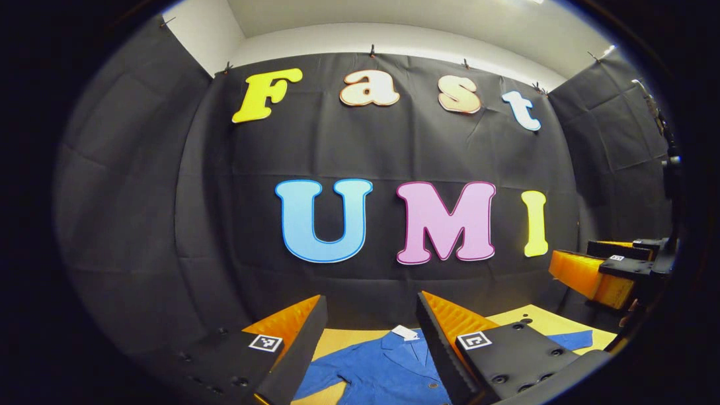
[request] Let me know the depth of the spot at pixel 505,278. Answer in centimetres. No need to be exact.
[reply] 70cm or so.
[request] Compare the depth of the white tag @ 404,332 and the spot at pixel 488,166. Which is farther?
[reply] The spot at pixel 488,166 is the more distant one.
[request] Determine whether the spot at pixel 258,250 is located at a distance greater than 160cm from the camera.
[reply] no
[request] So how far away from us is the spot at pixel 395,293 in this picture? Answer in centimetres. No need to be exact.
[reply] It's 71cm away.
